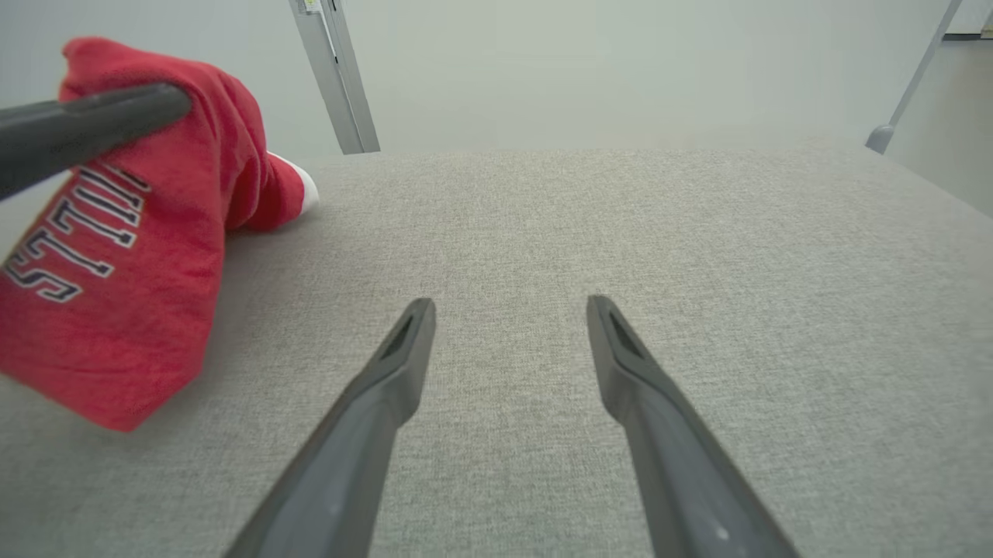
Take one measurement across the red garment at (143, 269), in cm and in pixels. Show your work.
Physical size ≈ 14.4 cm
Edge pixels: (101, 425), (201, 62)
Size in the image = sqrt((201 - 101)^2 + (425 - 62)^2) = 377 px
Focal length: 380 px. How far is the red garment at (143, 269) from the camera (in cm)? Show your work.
Distance from the camera = focal length * physical size / size in the image = 380 * 14.4 / 377 = 14.5 cm
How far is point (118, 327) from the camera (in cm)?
13.7
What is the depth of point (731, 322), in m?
0.19
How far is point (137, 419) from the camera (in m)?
0.14
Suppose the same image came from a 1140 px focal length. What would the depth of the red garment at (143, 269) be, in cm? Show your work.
Distance from the camera = focal length * physical size / size in the image = 1140 * 14.4 / 377 = 43.5 cm
